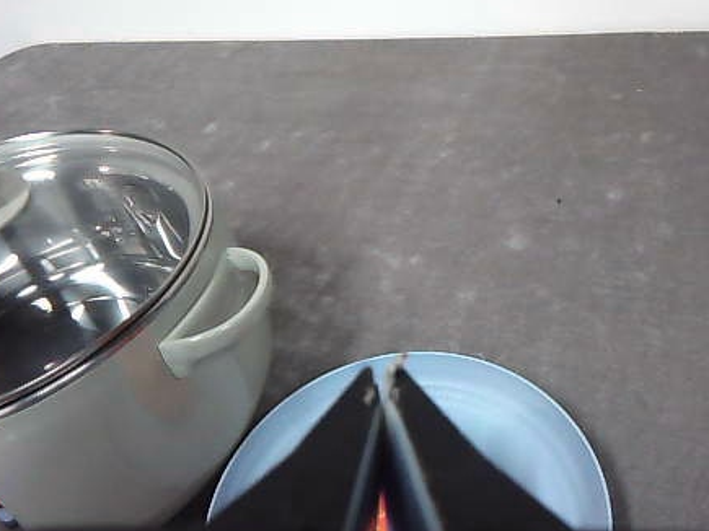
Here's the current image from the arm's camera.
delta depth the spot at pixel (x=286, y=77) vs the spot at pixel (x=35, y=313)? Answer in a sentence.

Subtracting the depth of the spot at pixel (x=35, y=313) from that of the spot at pixel (x=286, y=77) gives 32.1 centimeters.

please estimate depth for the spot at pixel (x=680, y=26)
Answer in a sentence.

The estimated depth of the spot at pixel (x=680, y=26) from the camera is 72.3 centimeters.

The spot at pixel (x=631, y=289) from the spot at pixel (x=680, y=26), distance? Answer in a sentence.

Between the spot at pixel (x=631, y=289) and the spot at pixel (x=680, y=26), the distance is 38.4 centimeters.

